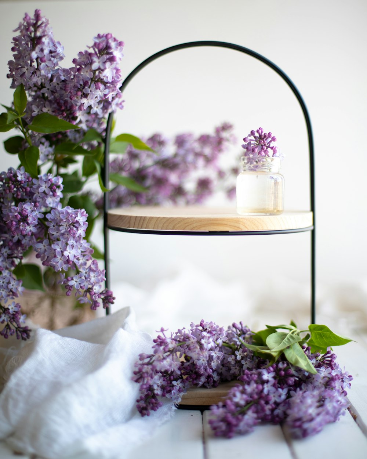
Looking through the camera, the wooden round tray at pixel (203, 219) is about 62.4 cm away.
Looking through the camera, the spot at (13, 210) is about 62.5 cm away.
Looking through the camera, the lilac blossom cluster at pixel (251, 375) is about 58.6 cm away.
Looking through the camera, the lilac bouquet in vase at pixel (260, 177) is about 66.1 cm away.
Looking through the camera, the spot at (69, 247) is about 62.5 cm away.
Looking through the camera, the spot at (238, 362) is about 63.7 cm away.
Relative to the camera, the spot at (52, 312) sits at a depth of 85.4 cm.
